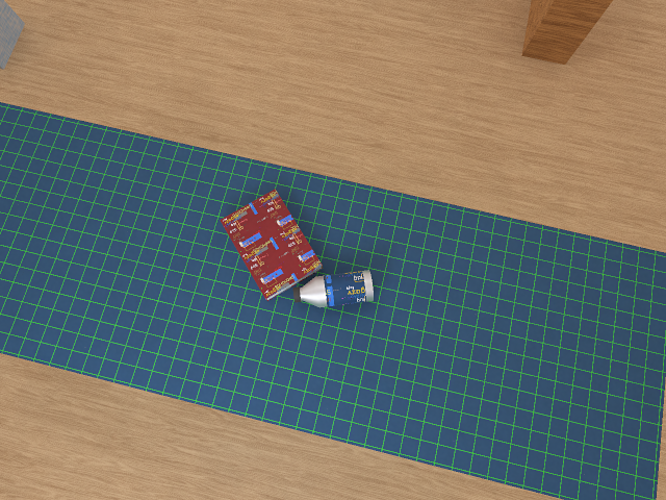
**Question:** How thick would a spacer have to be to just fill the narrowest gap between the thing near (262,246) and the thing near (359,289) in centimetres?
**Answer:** 1

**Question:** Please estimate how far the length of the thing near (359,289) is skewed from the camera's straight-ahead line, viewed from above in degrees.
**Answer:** 84

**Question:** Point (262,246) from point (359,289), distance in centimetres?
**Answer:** 22

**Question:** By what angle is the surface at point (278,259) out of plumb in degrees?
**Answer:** 90

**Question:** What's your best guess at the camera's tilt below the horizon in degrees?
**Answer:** 76

